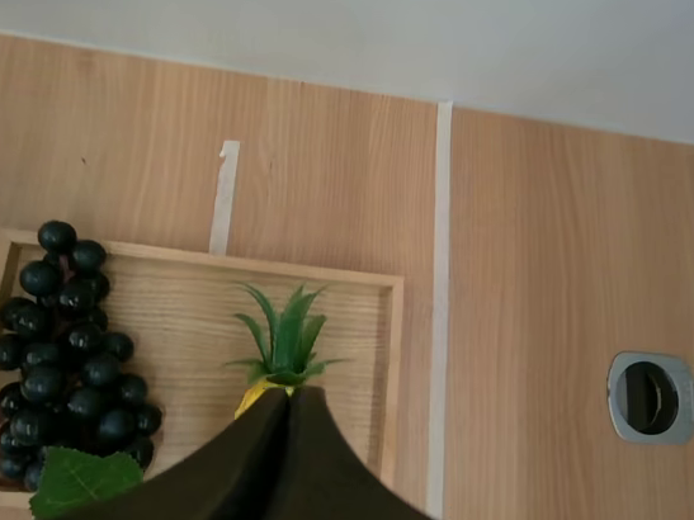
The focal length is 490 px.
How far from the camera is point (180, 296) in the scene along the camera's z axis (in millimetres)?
330

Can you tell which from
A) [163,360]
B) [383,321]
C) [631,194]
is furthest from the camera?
[631,194]

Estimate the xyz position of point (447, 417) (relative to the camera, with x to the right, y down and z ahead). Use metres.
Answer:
(0.072, 0.114, 0.349)

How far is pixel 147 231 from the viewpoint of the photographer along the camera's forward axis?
345 mm

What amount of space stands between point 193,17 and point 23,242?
183 millimetres

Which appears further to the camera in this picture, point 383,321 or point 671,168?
point 671,168

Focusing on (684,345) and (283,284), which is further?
(684,345)

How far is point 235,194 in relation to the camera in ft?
1.184

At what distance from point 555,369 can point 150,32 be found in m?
0.384

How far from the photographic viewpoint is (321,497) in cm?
6.2

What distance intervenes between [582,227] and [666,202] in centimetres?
8.6

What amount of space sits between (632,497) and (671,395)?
0.086 m

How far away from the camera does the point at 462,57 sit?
1.139 ft

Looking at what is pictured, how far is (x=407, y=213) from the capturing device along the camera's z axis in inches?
14.90

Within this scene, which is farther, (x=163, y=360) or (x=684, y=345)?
(x=684, y=345)

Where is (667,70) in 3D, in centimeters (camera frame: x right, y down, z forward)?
(22.3, -13.2, 34.1)

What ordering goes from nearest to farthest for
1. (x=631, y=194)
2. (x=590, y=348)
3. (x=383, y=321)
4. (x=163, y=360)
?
1. (x=163, y=360)
2. (x=383, y=321)
3. (x=590, y=348)
4. (x=631, y=194)

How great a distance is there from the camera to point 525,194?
398mm

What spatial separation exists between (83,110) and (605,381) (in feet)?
1.445

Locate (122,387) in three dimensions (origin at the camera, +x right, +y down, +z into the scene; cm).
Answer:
(-13.1, 7.4, 28.4)

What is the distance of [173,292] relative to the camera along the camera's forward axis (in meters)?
0.330

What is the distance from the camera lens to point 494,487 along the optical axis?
0.343 metres

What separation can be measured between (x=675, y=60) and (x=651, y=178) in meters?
0.118
